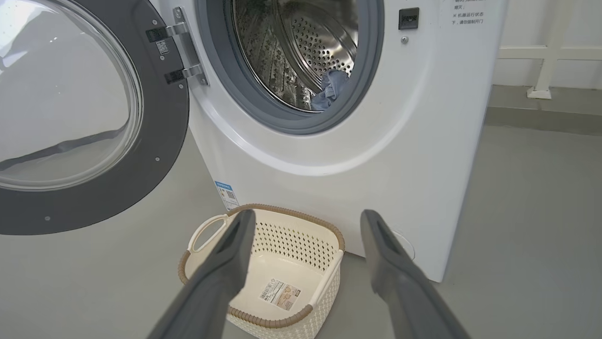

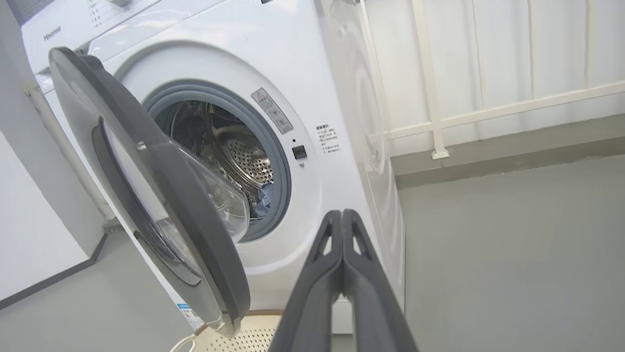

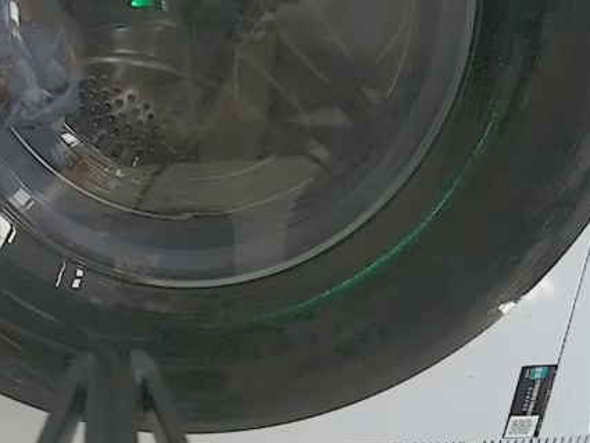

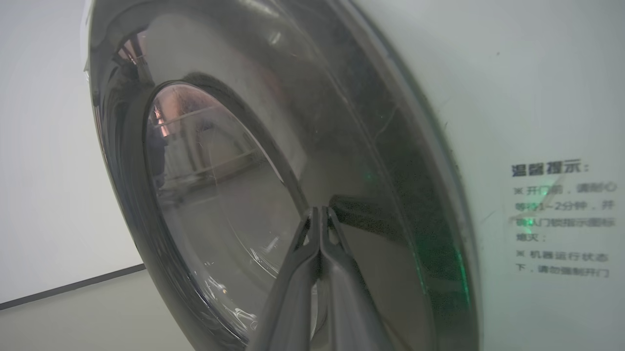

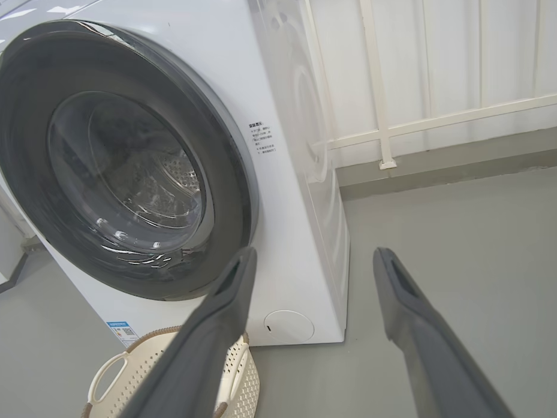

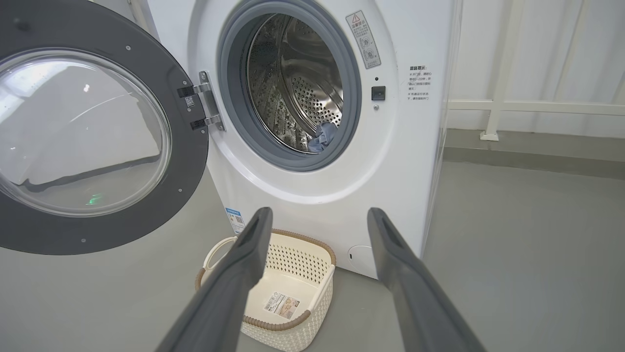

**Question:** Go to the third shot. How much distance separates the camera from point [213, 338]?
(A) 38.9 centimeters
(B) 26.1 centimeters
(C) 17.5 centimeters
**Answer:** (A)

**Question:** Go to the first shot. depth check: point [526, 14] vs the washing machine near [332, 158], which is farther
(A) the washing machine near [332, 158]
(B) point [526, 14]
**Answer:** (B)

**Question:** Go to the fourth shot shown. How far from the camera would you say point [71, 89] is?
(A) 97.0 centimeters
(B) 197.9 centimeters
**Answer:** (A)

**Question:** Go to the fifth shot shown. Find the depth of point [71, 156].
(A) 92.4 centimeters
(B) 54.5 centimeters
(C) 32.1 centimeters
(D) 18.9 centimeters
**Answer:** (B)

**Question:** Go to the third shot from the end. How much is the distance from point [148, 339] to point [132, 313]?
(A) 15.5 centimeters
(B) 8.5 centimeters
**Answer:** (A)

